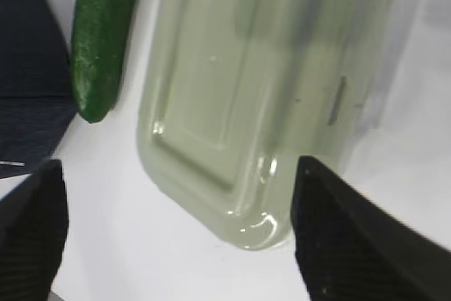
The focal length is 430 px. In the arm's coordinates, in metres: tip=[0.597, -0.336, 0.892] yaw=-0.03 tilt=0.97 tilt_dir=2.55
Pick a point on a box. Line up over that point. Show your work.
Box: pixel (259, 61)
Where the gripper would land: (366, 158)
Error right in the picture: about -0.012 m
Error up in the picture: about 0.041 m
Picture right, in the arm's axes = (cos(yaw), sin(yaw)) = (cos(-0.03), sin(-0.03)) = (1.000, -0.030)
Picture up, in the arm's axes = (-sin(yaw), cos(yaw)) = (0.030, 1.000)
Move = error right * picture right + error up * picture up = -0.012 * (1.000, -0.030) + 0.041 * (0.030, 1.000) = (-0.011, 0.041) m
Goal = tip + move = (0.597, -0.336) + (-0.011, 0.041) = (0.586, -0.295) m
Distance to move = sqrt((-0.011)^2 + 0.041^2) = 0.042 m
Lined up to begin with (within 0.02 m)? 0.042 >= 0.02, so no
